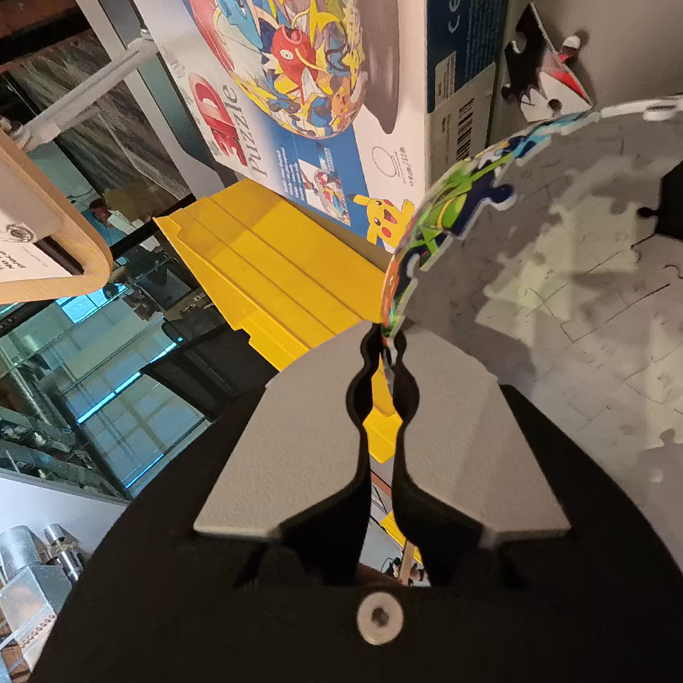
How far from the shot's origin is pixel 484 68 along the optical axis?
0.144 meters

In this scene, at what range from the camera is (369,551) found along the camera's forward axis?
3.971 meters

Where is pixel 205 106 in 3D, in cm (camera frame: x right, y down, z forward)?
(-8.0, -14.2, 24.7)

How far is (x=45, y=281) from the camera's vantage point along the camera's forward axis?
11.68 inches

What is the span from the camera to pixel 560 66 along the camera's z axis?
13.0cm

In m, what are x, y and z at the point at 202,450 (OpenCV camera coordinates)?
(-0.027, 0.022, 0.080)

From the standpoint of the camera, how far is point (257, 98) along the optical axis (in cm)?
20.3

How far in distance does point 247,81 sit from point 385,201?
0.300 ft

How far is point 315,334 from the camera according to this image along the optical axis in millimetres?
301

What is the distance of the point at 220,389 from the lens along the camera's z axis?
138.9 cm

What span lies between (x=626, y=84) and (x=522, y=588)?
0.523 feet

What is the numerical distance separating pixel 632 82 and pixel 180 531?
7.13 inches

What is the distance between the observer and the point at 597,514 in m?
0.059

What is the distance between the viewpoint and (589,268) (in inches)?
6.20

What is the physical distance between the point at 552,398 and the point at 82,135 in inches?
226.47

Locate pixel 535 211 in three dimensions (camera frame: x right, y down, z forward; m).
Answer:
(0.080, -0.053, 0.148)

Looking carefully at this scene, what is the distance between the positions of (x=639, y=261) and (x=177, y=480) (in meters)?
0.179

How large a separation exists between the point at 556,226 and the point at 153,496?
0.551 ft
